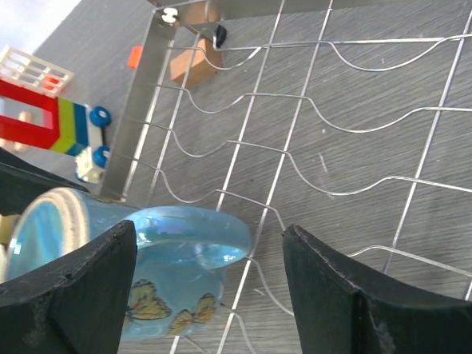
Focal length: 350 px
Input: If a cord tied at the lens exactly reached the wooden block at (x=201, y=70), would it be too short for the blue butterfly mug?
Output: no
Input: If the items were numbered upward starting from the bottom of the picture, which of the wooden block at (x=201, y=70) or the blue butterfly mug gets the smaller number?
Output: the blue butterfly mug
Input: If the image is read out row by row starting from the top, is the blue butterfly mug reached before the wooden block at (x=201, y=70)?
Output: no
